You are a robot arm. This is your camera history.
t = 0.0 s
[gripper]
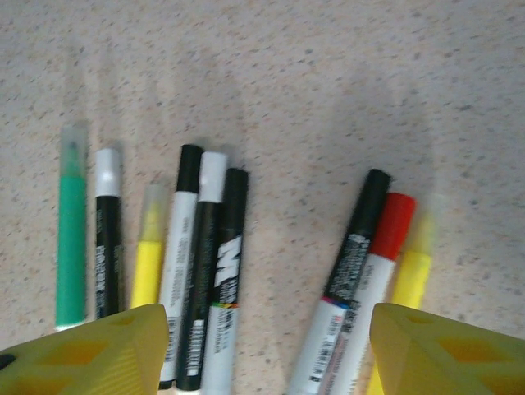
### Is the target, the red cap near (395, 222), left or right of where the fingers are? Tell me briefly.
Easy: right.

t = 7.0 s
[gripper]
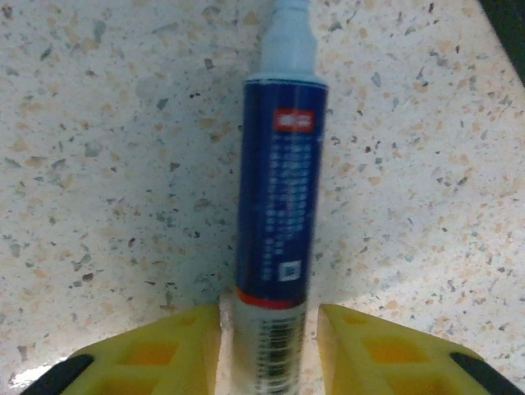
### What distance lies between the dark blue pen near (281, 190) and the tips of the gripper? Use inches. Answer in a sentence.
Distance is 1.7in.

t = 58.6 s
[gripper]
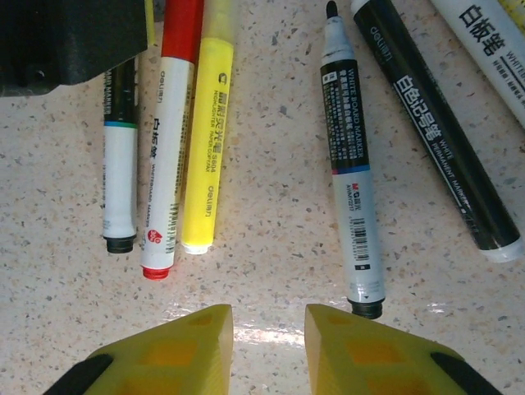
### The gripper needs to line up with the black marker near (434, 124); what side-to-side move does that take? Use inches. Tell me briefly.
Approximately 2.5in right.

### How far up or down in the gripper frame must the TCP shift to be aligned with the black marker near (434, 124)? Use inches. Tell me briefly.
Just 1.8in up.

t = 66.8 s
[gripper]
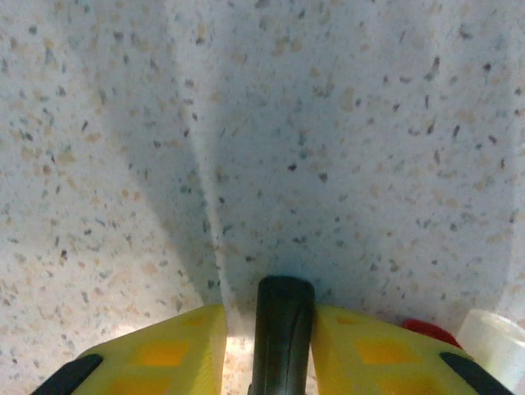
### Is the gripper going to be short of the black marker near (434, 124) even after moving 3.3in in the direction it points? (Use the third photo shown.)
no

